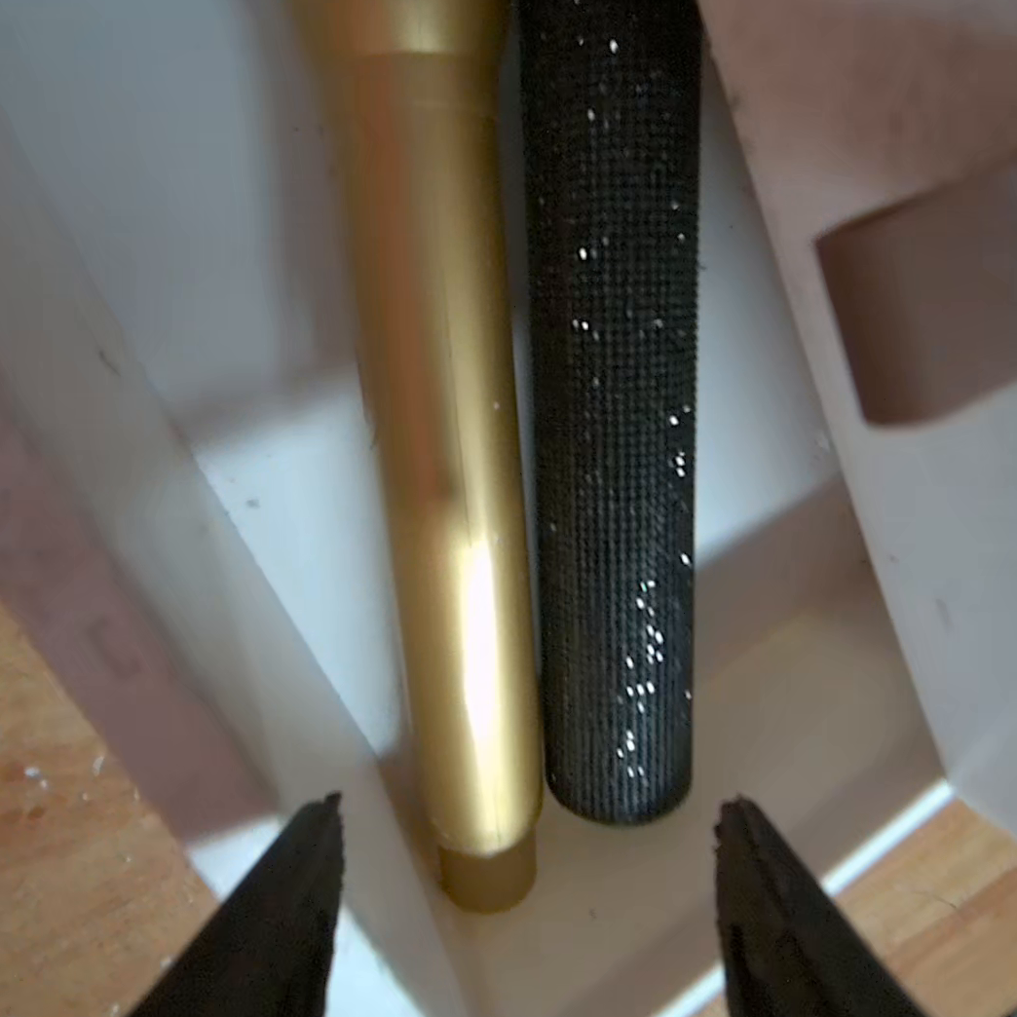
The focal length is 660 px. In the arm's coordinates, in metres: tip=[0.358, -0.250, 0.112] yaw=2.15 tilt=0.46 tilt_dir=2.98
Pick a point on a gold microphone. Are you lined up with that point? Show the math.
Gold microphone: at (446, 400)
Going straight down, the gripper lands at: (442, 673)
Gap right in the picture ≈ 0.001 m
Gap up in the picture ≈ 0.057 m
Picture right, in the arm's axes = (cos(yaw), sin(yaw)) = (cos(2.15), sin(2.15)) = (-0.547, 0.837)
Picture up, in the arm's axes = (-sin(yaw), cos(yaw)) = (-0.837, -0.547)
Move = gap right * picture right + gap up * picture up = 0.001 * (-0.547, 0.837) + 0.057 * (-0.837, -0.547) = (-0.048, -0.030) m
Target = tip + move = (0.358, -0.250) + (-0.048, -0.030) = (0.310, -0.280) m
Distance to move = sqrt((-0.048)^2 + (-0.030)^2) = 0.057 m
Lined up (within 0.02 m)? 0.057 >= 0.02, so no
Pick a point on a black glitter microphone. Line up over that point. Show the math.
Black glitter microphone: at (619, 400)
Going straight down, the gripper lands at: (442, 673)
Gap right in the picture ≈ 0.040 m
Gap up in the picture ≈ 0.056 m
Picture right, in the arm's axes = (cos(yaw), sin(yaw)) = (cos(2.15), sin(2.15)) = (-0.547, 0.837)
Picture up, in the arm's axes = (-sin(yaw), cos(yaw)) = (-0.837, -0.547)
Move = gap right * picture right + gap up * picture up = 0.040 * (-0.547, 0.837) + 0.056 * (-0.837, -0.547) = (-0.069, 0.003) m
Target = tip + move = (0.358, -0.250) + (-0.069, 0.003) = (0.289, -0.247) m
Distance to move = sqrt((-0.069)^2 + 0.003^2) = 0.069 m
Lined up to begin with (within 0.02 m)? 0.069 >= 0.02, so no
